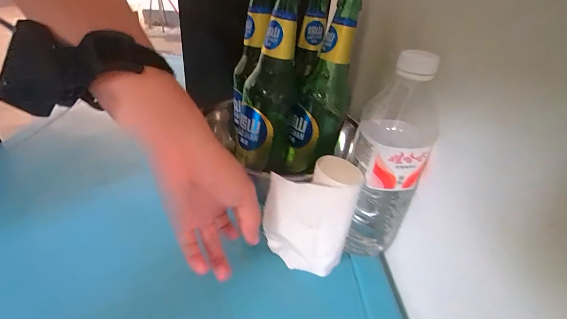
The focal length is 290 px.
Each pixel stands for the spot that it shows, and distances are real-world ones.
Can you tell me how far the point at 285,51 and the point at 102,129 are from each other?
0.428m

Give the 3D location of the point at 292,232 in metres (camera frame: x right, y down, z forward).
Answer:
(0.009, 0.074, 0.295)

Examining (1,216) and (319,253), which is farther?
(1,216)

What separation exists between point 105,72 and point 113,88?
0.042 feet

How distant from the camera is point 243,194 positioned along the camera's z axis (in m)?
0.248

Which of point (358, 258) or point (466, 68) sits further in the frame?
point (358, 258)

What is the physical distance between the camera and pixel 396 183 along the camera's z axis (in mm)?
275

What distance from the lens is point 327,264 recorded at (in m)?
0.314

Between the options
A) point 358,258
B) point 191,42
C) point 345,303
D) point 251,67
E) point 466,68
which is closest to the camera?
point 466,68

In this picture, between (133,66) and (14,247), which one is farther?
(14,247)

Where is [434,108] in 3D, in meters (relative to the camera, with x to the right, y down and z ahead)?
(0.133, -0.045, 0.255)

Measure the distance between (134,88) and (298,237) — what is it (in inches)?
7.94

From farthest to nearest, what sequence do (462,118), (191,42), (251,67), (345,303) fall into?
(191,42) > (251,67) > (345,303) > (462,118)

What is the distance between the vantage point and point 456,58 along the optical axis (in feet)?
0.629

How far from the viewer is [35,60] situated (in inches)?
7.93

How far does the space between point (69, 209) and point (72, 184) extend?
0.043 meters

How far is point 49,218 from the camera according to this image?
1.454ft

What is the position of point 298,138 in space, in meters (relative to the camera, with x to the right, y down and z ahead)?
(0.019, -0.027, 0.376)

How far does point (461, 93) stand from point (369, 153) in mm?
94

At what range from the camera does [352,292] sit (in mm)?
307

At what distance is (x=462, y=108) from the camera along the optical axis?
0.206 meters

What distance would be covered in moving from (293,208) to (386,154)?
0.101 m

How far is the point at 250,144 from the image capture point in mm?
367
